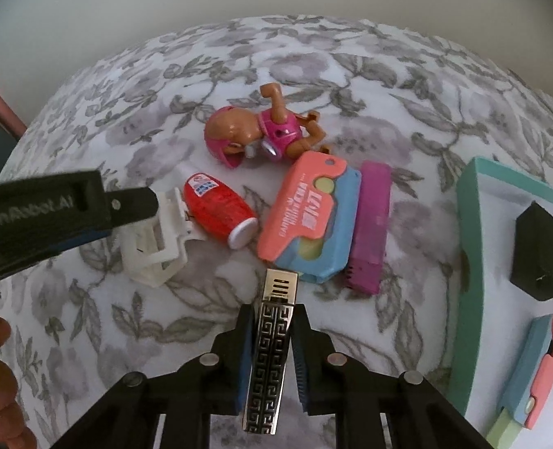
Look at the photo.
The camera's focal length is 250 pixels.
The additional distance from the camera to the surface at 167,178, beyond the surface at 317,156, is 0.039 m.
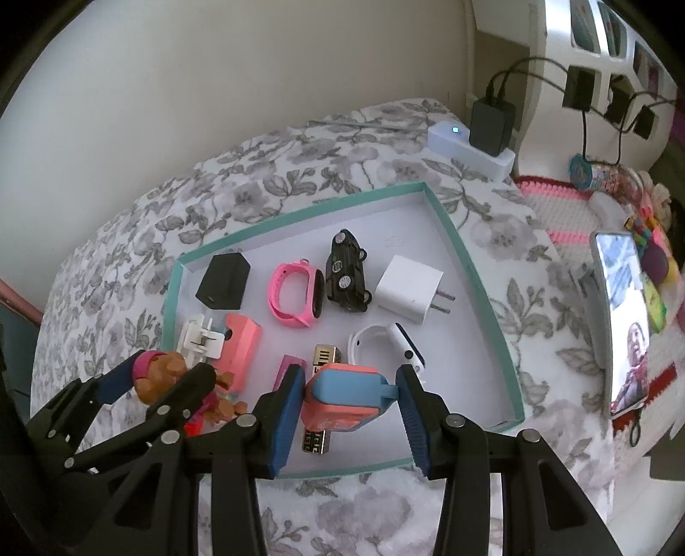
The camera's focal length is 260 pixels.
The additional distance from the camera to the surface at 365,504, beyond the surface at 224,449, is 0.092 m.
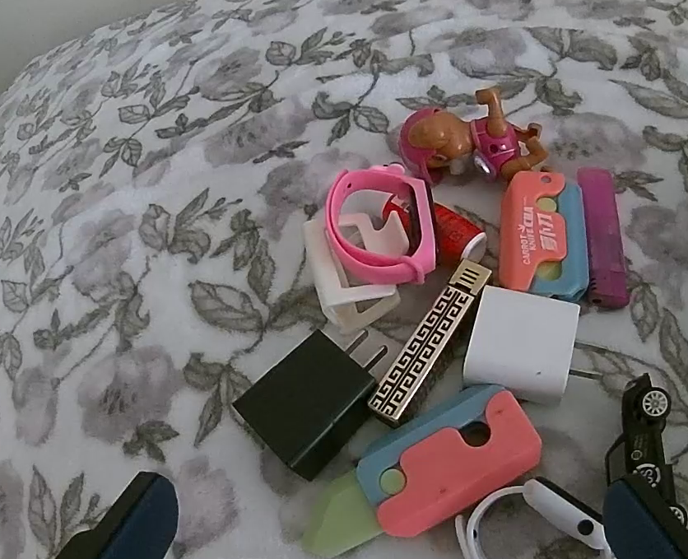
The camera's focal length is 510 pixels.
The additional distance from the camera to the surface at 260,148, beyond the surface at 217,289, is 0.049 m.
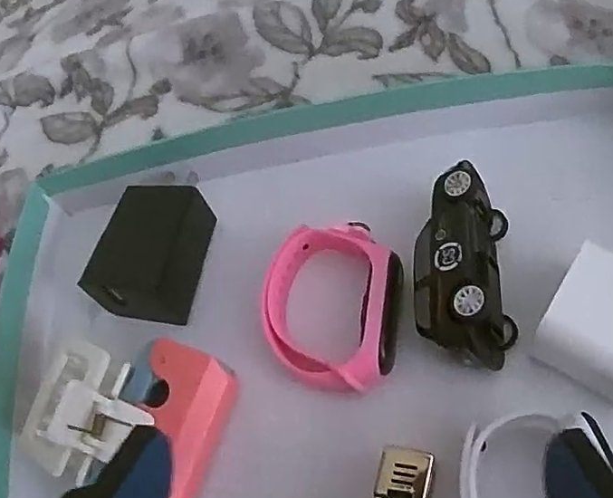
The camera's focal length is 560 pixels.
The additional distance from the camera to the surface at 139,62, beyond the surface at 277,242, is 0.086 m.
